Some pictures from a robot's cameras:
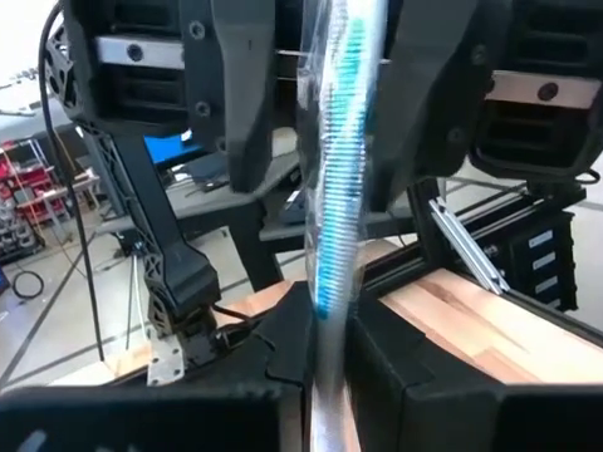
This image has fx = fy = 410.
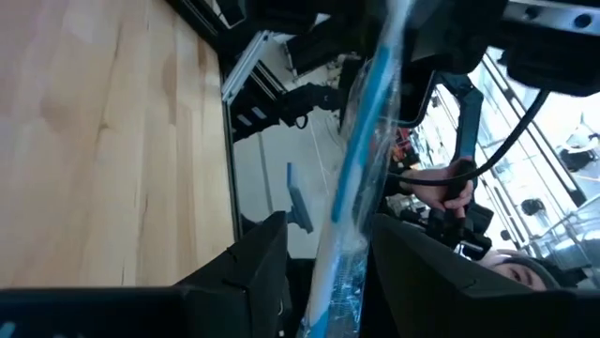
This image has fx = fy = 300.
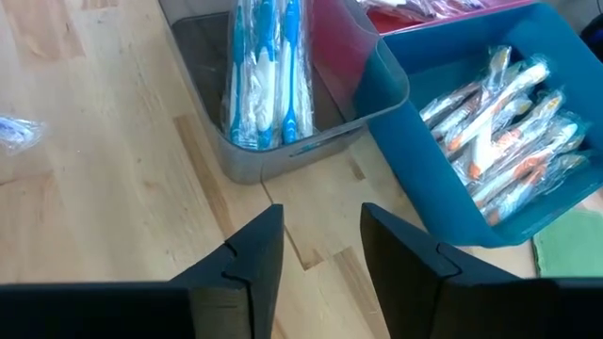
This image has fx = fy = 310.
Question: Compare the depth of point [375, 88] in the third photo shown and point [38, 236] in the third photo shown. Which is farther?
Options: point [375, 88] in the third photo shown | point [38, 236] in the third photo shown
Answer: point [375, 88] in the third photo shown

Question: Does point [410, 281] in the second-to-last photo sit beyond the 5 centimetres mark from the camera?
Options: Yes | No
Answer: Yes

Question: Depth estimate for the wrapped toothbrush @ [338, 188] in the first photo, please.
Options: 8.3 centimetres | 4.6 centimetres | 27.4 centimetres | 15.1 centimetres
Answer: 8.3 centimetres

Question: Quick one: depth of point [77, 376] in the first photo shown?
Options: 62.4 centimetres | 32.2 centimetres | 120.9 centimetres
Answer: 62.4 centimetres

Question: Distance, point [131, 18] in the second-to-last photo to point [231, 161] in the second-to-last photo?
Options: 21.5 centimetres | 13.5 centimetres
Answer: 21.5 centimetres

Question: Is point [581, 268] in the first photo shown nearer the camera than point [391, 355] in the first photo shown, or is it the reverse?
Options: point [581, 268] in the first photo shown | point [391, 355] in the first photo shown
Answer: point [391, 355] in the first photo shown

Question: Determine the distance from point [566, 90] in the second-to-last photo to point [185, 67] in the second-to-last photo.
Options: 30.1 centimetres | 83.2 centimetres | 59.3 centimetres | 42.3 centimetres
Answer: 42.3 centimetres

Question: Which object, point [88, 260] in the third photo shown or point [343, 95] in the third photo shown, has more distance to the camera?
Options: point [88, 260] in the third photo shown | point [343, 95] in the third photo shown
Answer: point [343, 95] in the third photo shown

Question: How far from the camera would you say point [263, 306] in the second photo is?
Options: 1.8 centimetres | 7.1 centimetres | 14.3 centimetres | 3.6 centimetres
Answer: 7.1 centimetres

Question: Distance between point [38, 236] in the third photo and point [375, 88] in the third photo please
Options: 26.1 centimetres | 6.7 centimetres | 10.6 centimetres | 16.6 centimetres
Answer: 26.1 centimetres

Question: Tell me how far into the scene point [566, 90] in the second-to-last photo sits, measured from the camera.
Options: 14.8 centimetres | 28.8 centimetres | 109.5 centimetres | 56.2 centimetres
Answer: 14.8 centimetres

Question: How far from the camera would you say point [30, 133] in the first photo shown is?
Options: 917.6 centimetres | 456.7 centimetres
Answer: 456.7 centimetres

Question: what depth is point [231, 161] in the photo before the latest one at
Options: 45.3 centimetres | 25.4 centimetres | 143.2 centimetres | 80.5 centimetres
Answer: 45.3 centimetres

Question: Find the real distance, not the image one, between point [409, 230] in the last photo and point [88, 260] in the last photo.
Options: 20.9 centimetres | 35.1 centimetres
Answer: 20.9 centimetres

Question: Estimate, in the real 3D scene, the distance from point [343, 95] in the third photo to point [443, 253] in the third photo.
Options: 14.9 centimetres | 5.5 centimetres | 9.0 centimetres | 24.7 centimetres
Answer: 24.7 centimetres

